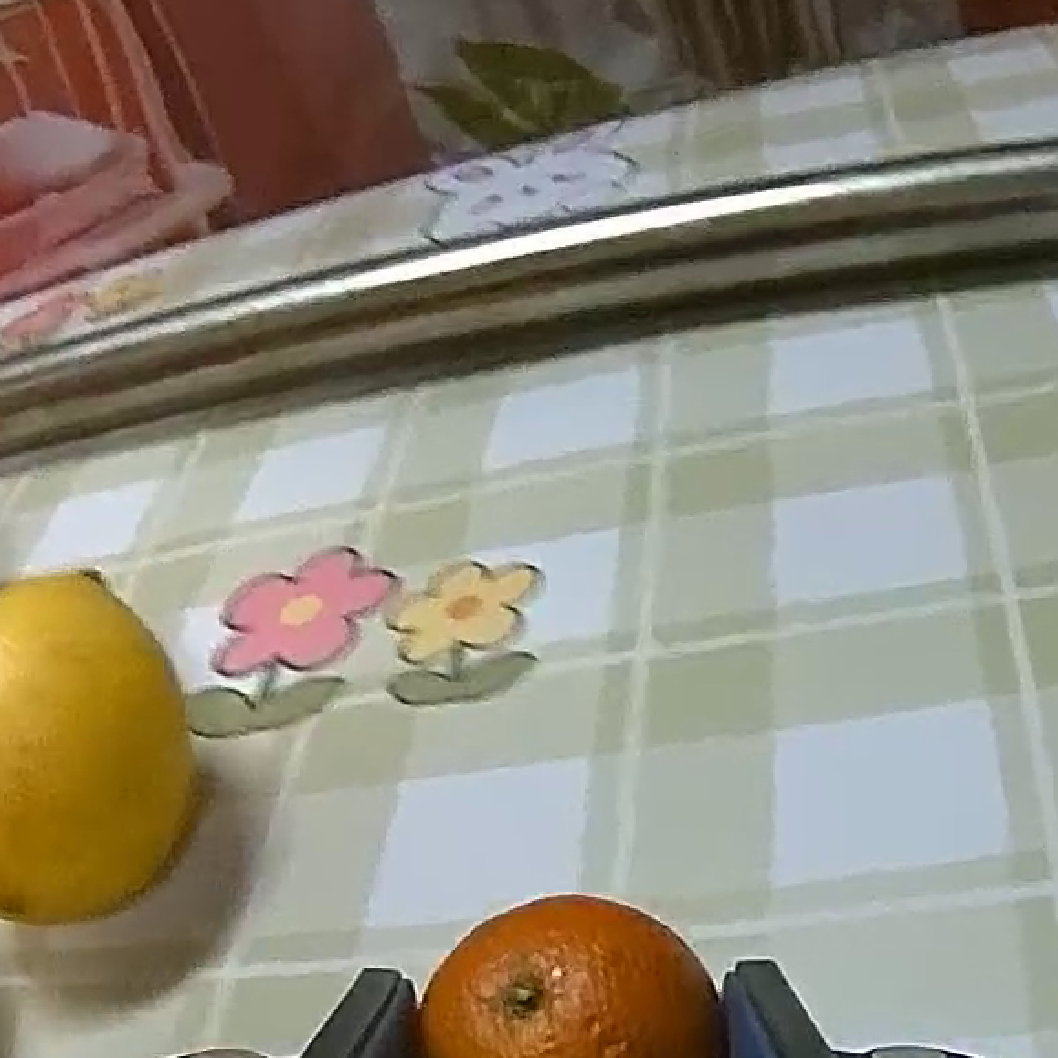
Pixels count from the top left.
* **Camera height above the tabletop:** 158 millimeters.
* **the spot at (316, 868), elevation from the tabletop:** 0 millimeters.
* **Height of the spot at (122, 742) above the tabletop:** 33 millimeters.
